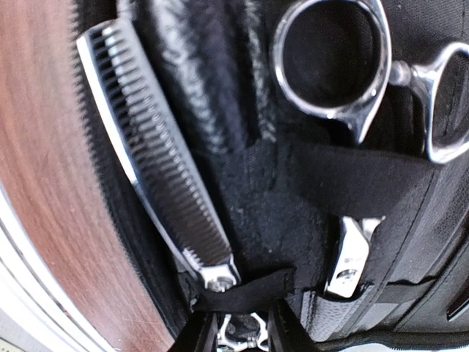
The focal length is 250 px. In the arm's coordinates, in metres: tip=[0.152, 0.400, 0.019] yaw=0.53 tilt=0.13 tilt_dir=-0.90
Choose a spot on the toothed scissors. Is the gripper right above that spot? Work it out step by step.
Toothed scissors: at (157, 165)
Going straight down, the gripper lands at: (242, 307)
Error right in the picture: about -0.016 m
Error up in the picture: about 0.072 m
Picture right, in the arm's axes = (cos(yaw), sin(yaw)) = (cos(0.53), sin(0.53)) = (0.863, 0.506)
Picture up, in the arm's axes = (-sin(yaw), cos(yaw)) = (-0.506, 0.863)
Move = error right * picture right + error up * picture up = -0.016 * (0.863, 0.506) + 0.072 * (-0.506, 0.863) = (-0.050, 0.054) m
New position = tip + move = (0.152, 0.400) + (-0.050, 0.054) = (0.102, 0.454) m
Distance to move = sqrt((-0.050)^2 + 0.054^2) = 0.074 m
Lined up (within 0.02 m)? 0.074 >= 0.02, so no
